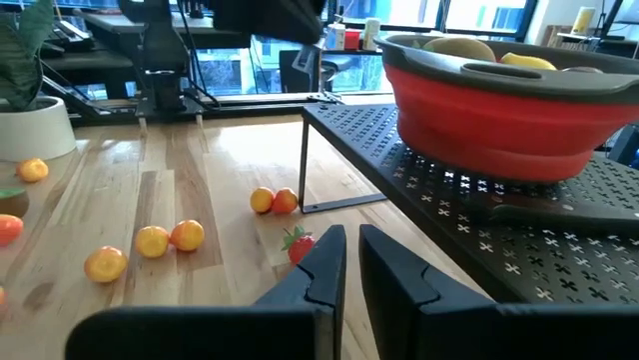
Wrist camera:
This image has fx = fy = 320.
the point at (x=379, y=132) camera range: 0.30 m
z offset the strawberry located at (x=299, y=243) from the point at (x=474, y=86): 0.15 m
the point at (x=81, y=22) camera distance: 1.25 m
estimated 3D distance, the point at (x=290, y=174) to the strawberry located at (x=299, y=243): 0.20 m
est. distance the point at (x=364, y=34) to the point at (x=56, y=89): 2.16 m
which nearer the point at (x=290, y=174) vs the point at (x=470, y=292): the point at (x=470, y=292)
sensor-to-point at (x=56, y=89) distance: 0.58 m
